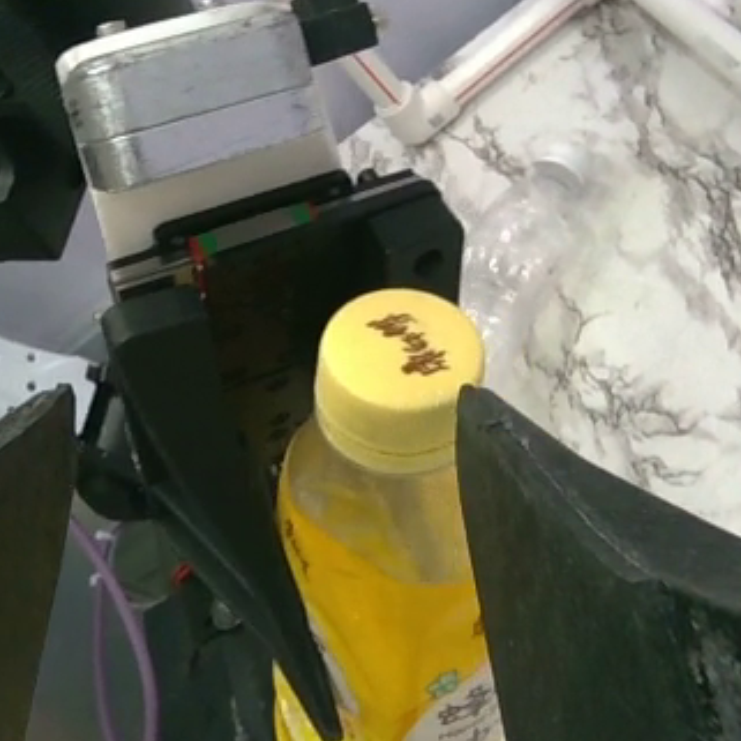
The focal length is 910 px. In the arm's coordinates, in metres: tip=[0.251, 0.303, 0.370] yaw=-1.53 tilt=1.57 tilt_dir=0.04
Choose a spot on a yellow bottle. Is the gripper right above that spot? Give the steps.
Yellow bottle: at (370, 497)
Spot straight below the gripper: (365, 483)
Offset right in the picture ≈ -0.002 m
Offset up in the picture ≈ 0.000 m
Picture right, in the arm's axes = (cos(yaw), sin(yaw)) = (cos(-1.53), sin(-1.53)) = (0.041, -0.999)
Picture up, in the arm's axes = (-sin(yaw), cos(yaw)) = (0.999, 0.041)
Move = offset right * picture right + offset up * picture up = -0.002 * (0.041, -0.999) + 0.000 * (0.999, 0.041) = (0.000, 0.002) m
New position = tip + move = (0.251, 0.303) + (0.000, 0.002) = (0.251, 0.305) m
Distance to move = sqrt(0.000^2 + 0.002^2) = 0.002 m
Lined up (within 0.02 m)? 0.002 < 0.02, so yes
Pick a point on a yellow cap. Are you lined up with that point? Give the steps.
Yellow cap: at (400, 352)
Spot straight below the gripper: (365, 483)
Offset right in the picture ≈ 0.019 m
Offset up in the picture ≈ 0.013 m
Picture right, in the arm's axes = (cos(yaw), sin(yaw)) = (cos(-1.53), sin(-1.53)) = (0.041, -0.999)
Picture up, in the arm's axes = (-sin(yaw), cos(yaw)) = (0.999, 0.041)
Move = offset right * picture right + offset up * picture up = 0.019 * (0.041, -0.999) + 0.013 * (0.999, 0.041) = (0.014, -0.018) m
New position = tip + move = (0.251, 0.303) + (0.014, -0.018) = (0.265, 0.285) m
Distance to move = sqrt(0.014^2 + (-0.018)^2) = 0.023 m
Lined up (within 0.02 m)? 0.023 >= 0.02, so no
